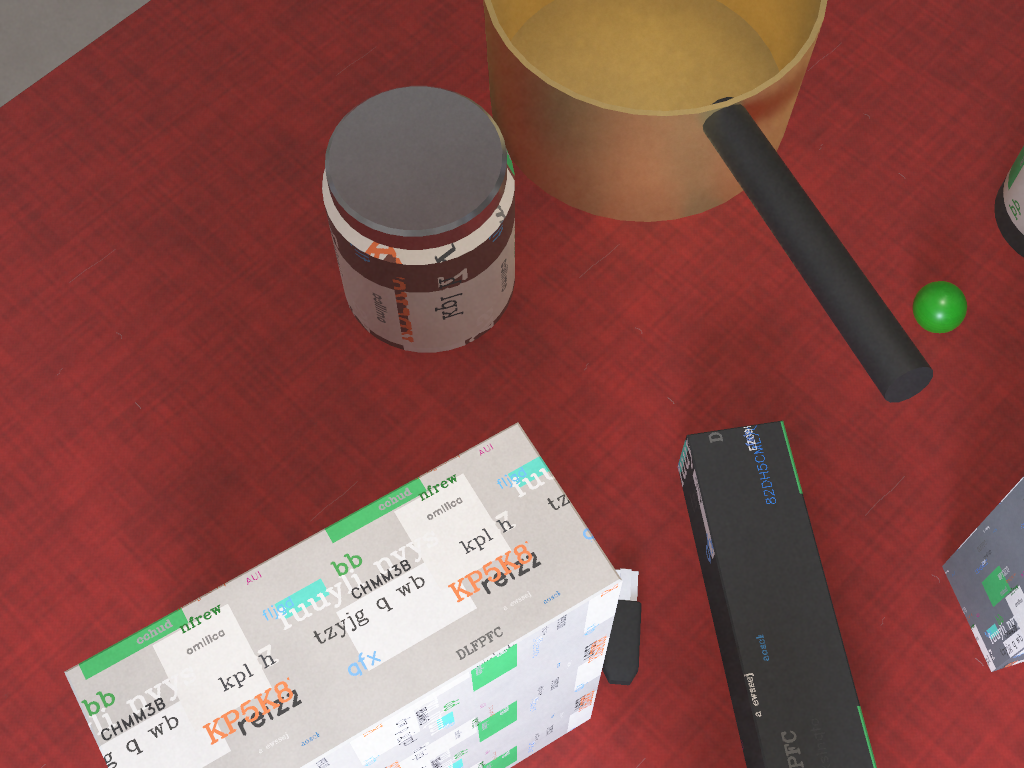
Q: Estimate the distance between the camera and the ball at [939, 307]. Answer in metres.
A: Roughly 0.668 m
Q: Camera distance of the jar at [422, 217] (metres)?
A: Roughly 0.588 m
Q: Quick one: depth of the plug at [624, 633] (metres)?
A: Roughly 0.610 m
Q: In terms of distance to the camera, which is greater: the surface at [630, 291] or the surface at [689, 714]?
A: The surface at [630, 291]
